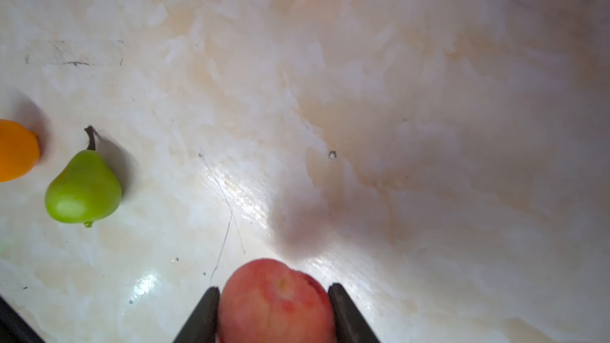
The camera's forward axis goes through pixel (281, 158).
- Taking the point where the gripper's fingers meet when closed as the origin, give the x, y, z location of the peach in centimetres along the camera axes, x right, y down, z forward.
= (0.1, -0.4, -2.3)
